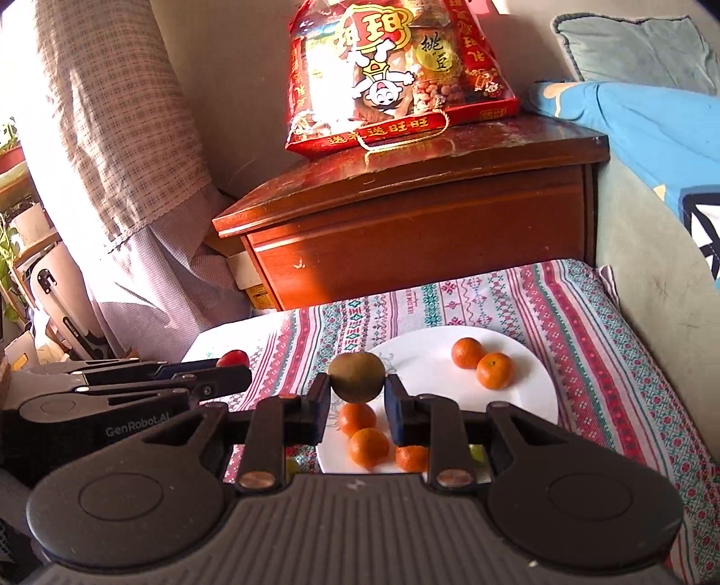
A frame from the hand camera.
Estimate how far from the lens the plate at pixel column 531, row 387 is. 244mm
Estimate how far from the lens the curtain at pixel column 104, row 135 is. 417mm
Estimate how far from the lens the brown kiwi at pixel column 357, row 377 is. 139mm
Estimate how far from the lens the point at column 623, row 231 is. 265mm
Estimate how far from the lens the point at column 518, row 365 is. 267mm
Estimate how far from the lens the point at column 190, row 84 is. 652mm
